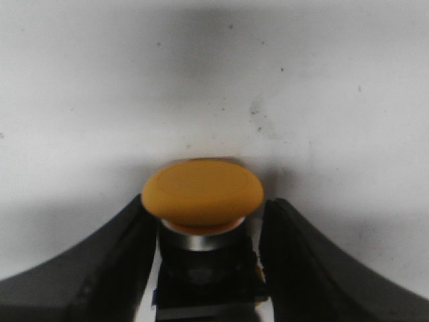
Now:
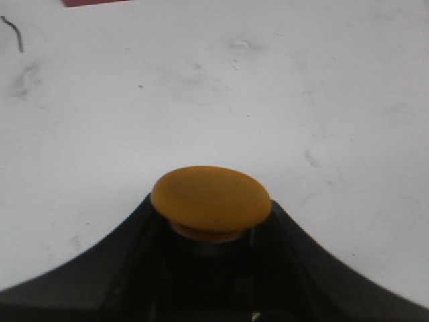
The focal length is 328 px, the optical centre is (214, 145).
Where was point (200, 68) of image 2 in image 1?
out of view
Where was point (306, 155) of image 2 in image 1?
[251, 109]
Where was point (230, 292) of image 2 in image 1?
moved
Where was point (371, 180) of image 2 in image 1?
[369, 176]
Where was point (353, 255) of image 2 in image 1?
hidden
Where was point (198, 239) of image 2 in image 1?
moved
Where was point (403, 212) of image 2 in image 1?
[409, 239]
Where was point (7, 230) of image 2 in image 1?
out of view
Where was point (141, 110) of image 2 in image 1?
out of view
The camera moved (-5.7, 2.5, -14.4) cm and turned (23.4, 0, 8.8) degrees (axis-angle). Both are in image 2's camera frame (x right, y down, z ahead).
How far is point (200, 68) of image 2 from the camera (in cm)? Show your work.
In image 1: out of view, so can't triangulate
Depth ≈ 26.5 cm
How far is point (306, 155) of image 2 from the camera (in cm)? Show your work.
In image 1: (251, 109)
Lens distortion: small
Corrected for the turn = (251, 109) rotated by (-23.4, 0, -8.8) degrees = (257, 240)
Shift in y = 240 - 155 = 85 px
Pixels from centre = 240 - 145 = 95 px
Depth = (focal length · move down - pixels from centre · move ahead) / shift = (328 · 2.5 - 95 · (-14.4)) / 85 = (820 - (-1368)) / 85 = 2188 / 85 = 25.7 cm
